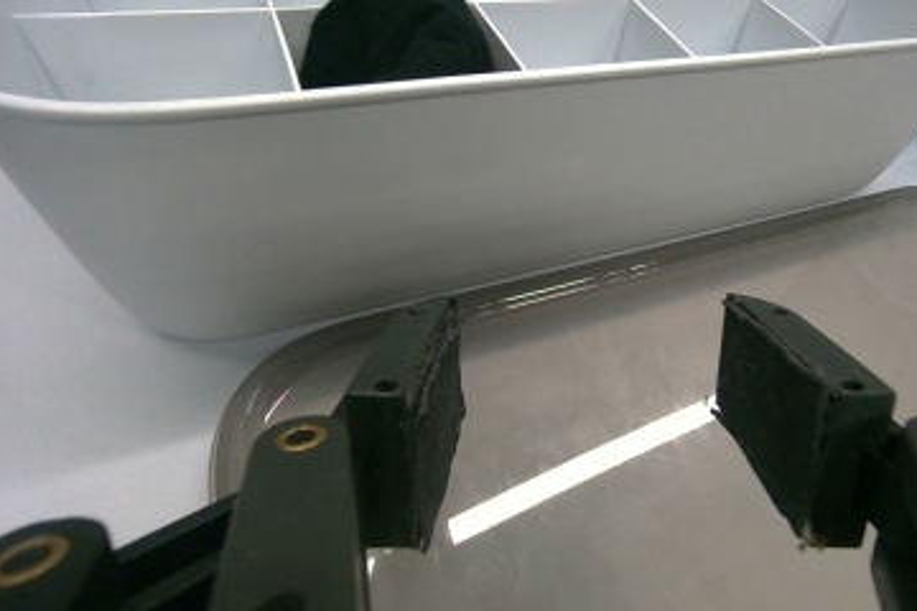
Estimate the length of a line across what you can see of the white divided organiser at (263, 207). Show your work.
Actual size ~ 26.9 cm
Edges: (6, 168), (882, 168)
Apparent size = 882 - 6 = 876 px
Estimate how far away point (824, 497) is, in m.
0.073
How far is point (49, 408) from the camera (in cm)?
13.4
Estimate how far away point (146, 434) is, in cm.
13.4
